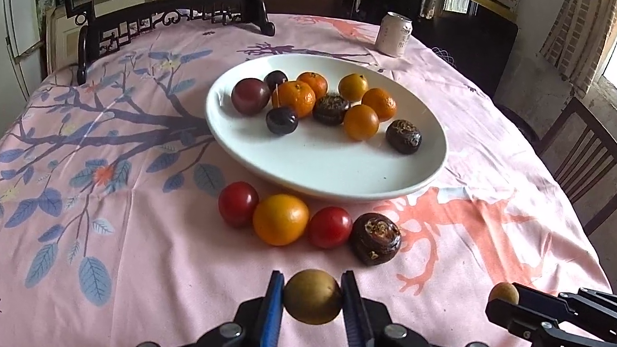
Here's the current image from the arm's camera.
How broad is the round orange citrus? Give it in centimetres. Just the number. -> 3.7
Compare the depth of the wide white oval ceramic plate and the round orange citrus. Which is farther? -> wide white oval ceramic plate
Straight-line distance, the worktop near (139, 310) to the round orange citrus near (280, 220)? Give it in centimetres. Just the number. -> 11.6
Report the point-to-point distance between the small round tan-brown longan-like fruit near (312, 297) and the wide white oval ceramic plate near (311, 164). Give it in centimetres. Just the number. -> 16.0
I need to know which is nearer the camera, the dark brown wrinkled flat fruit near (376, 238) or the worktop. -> worktop
